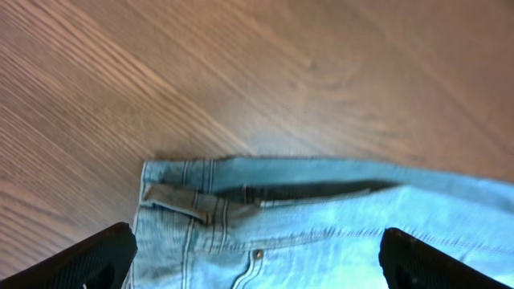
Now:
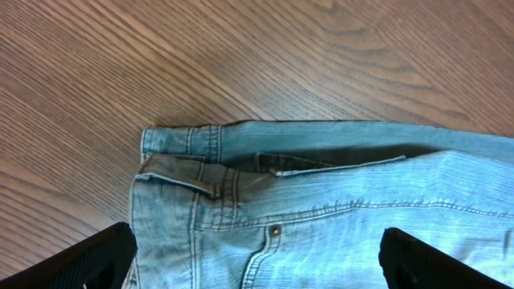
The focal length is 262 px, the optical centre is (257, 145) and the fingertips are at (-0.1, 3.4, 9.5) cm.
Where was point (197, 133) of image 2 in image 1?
[193, 166]
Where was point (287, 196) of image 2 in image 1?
[269, 224]
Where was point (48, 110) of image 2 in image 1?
[60, 140]
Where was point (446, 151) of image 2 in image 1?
[403, 186]
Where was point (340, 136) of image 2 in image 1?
[315, 171]
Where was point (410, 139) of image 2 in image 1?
[375, 174]
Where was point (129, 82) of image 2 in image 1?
[136, 118]
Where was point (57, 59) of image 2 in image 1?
[75, 96]
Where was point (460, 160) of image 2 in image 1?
[414, 194]
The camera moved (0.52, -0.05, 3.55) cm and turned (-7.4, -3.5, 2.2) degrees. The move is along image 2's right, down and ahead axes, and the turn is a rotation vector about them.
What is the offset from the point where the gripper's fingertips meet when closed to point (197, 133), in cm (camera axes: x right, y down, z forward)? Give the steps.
Same point in image 1: (193, 166)
Lens distortion: small
Corrected for the turn = (193, 166) rotated by (7.4, 3.5, -2.2) degrees = (210, 134)
Shift in x = 210 − 197 = 13 px
Pixels from centre = 210 − 257 = -47 px
Depth = (focal length × move right − pixels from centre × move ahead) ÷ shift = (262 × 0.52 − (-47) × 3.55) ÷ 13 = (136.24 − (-166.85)) ÷ 13 = 303.09 ÷ 13 = 23.3 cm
Right of the camera = (x − centre x) × depth ÷ focal length = (197 − 257) × 23.3 ÷ 262 = -5.3 cm
Down from the camera = (y − centre y) × depth ÷ focal length = (133 − 145) × 23.3 ÷ 262 = -1.1 cm
Offset = (right, down, depth) − fingertips = (-5.3, -1.1, 23.3) − (-0.1, 3.4, 9.5) = (-5.2, -4.5, 13.8) cm
Between the fingers? no
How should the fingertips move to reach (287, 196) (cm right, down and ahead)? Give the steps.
Same point in image 1: (269, 224)
Lens distortion: small
Corrected for the turn = (269, 224) rotated by (7.4, 3.5, -2.2) degrees = (287, 188)
Shift in y = 188 − 196 = -8 px, too small to triangulate
Depth by eye ≈ 21.3 cm
Right of the camera = (x − centre x) × depth ÷ focal length = (287 − 257) × 21.3 ÷ 262 = 2.4 cm
Down from the camera = (y − centre y) × depth ÷ focal length = (196 − 145) × 21.3 ÷ 262 = 4.1 cm
Offset = (right, down, depth) − fingertips = (2.4, 4.1, 21.3) − (-0.1, 3.4, 9.5) = (2.5, 0.7, 11.8) cm
Between the fingers? no
